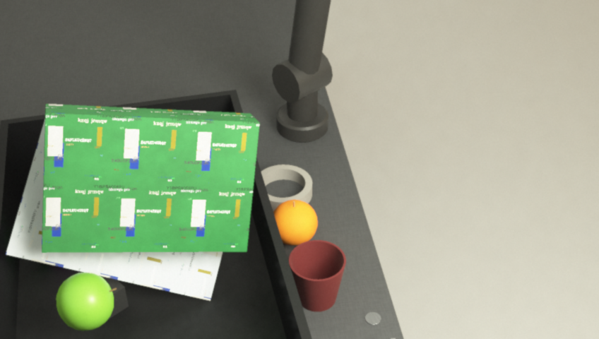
- Could you tell me the width of the box at 147,179?
- 19.6 centimeters
- Depth reading at the cup?
- 123.0 centimeters
- Compute the real length of the box at 147,179.
- 27.8 centimeters
- How far does the box at 147,179 sit from the cup at 317,267?
- 29.7 centimeters
